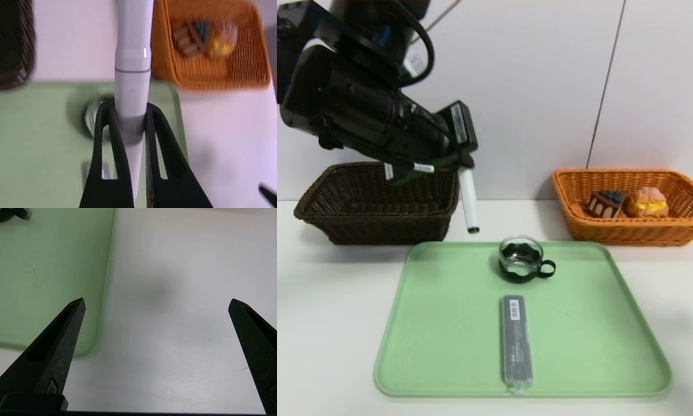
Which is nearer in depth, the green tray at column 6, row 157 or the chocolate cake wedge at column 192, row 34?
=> the green tray
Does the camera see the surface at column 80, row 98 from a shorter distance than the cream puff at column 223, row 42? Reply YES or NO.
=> YES
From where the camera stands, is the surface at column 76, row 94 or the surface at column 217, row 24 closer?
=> the surface at column 76, row 94
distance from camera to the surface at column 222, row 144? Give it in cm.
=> about 54 cm
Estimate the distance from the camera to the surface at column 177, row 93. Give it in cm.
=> about 48 cm
